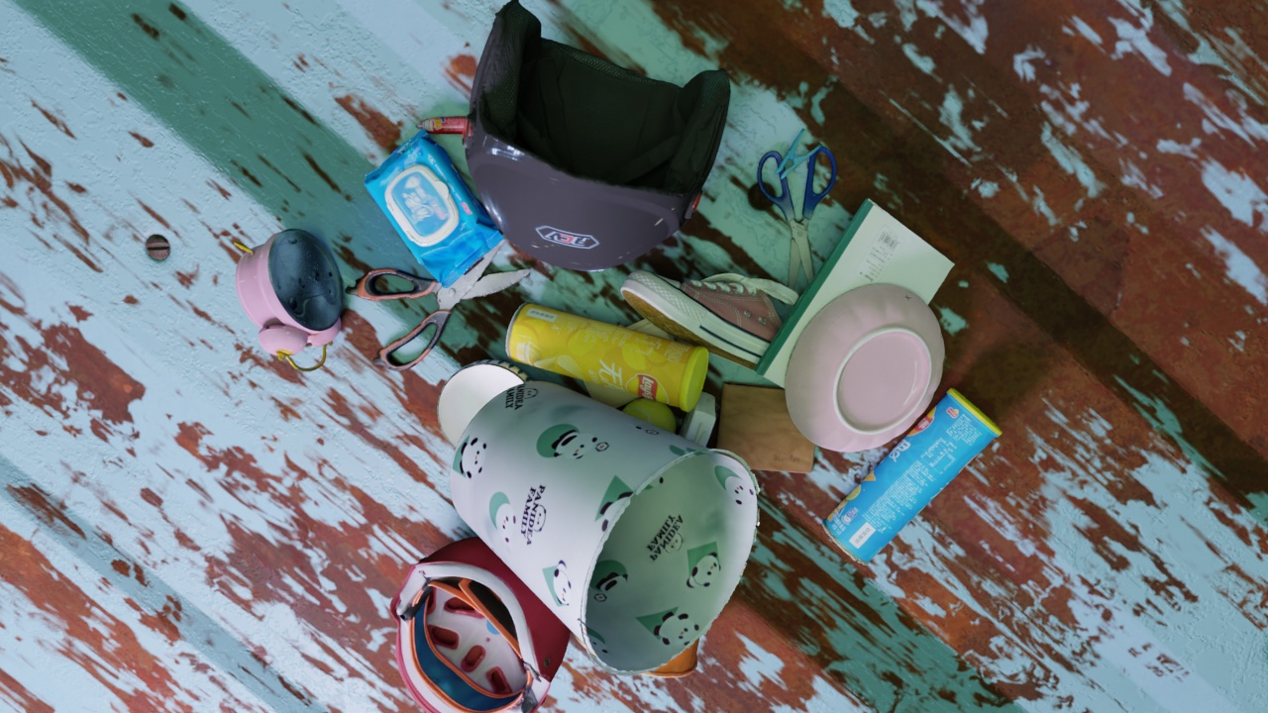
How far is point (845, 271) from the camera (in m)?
0.952
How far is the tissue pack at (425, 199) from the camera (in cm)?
99.5
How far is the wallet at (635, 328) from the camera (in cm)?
103.5
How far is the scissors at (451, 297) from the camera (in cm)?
104.5
